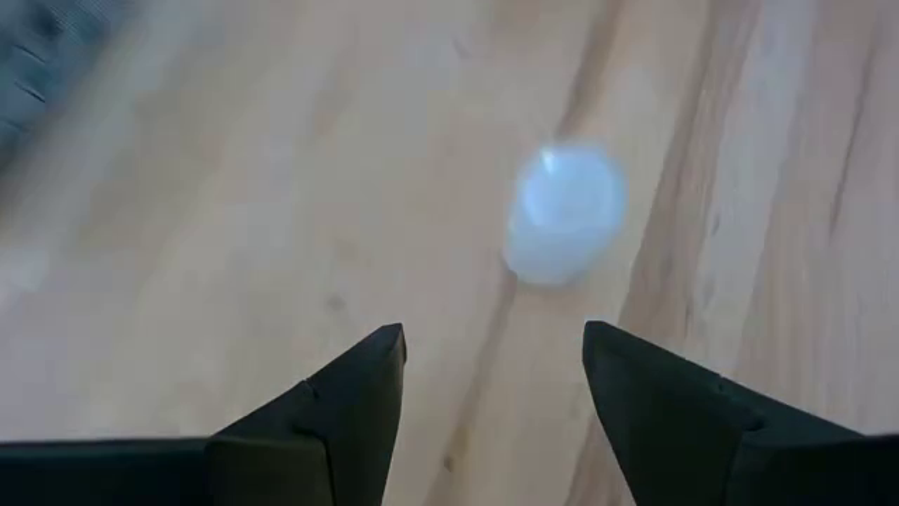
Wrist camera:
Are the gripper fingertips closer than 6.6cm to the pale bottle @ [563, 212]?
No

